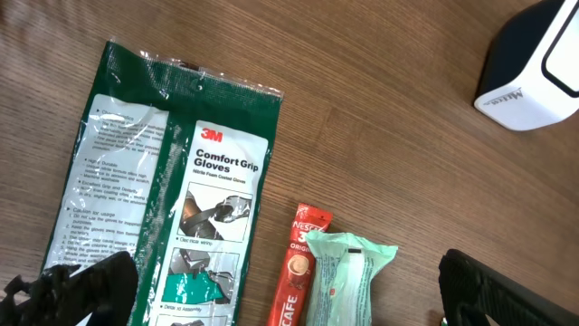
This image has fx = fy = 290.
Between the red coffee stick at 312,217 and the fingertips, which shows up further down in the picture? the fingertips
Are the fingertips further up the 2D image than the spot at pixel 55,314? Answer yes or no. yes
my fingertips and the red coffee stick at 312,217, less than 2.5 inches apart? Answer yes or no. no
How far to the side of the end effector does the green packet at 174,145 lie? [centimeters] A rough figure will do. 8 centimeters to the left
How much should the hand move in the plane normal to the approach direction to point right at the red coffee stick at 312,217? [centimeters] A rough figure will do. 2 centimeters to the right, 8 centimeters down
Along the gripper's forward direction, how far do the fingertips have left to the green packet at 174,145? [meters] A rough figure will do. 0.13 meters
